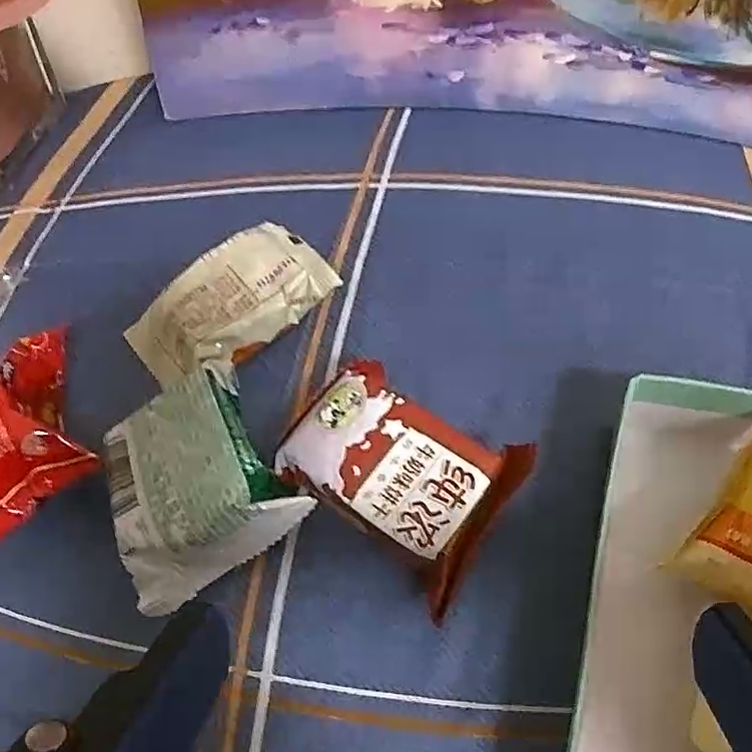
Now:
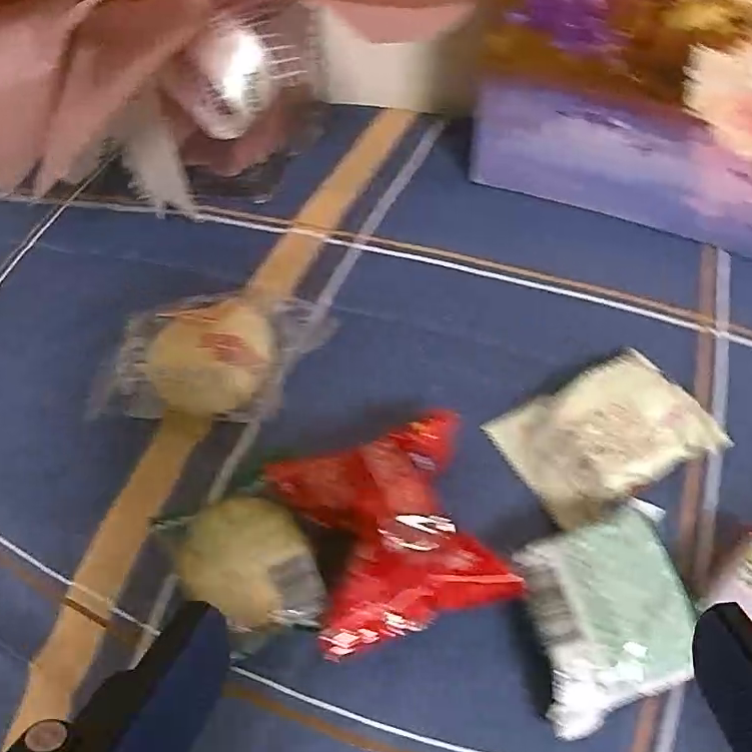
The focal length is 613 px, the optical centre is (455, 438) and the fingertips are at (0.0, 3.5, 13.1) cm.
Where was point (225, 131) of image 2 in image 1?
out of view
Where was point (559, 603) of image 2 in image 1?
[125, 474]
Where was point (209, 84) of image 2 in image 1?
out of view
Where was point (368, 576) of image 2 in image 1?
out of view
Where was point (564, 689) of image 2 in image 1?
[127, 559]
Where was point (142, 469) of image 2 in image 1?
out of view
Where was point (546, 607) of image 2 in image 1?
[114, 480]
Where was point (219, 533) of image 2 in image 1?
out of view
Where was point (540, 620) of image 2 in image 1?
[111, 494]
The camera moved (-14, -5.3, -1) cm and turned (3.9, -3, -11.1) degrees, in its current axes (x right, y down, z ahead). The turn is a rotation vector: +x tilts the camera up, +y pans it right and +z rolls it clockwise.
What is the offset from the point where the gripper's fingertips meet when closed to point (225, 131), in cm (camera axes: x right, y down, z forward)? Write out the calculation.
Same point in image 1: out of view, so can't triangulate
Depth ≈ 23.9 cm
Right of the camera ≈ -10.4 cm
Down from the camera ≈ -13.9 cm
From the fingertips = (right, down, depth) - fingertips = (-10.4, -13.9, 23.9) - (0.0, 3.5, 13.1) = (-10.4, -17.4, 10.8) cm
Would the fingertips close on that exact spot? no
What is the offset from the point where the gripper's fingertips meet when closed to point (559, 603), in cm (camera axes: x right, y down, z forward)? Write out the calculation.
Same point in image 1: (125, 474)
Lens distortion: too large to triangulate
Depth ≈ 20.1 cm
Right of the camera ≈ 3.5 cm
Down from the camera ≈ 5.6 cm
From the fingertips = (right, down, depth) - fingertips = (3.5, 5.6, 20.1) - (0.0, 3.5, 13.1) = (3.5, 2.1, 7.0) cm
Would the fingertips close on that exact spot? no
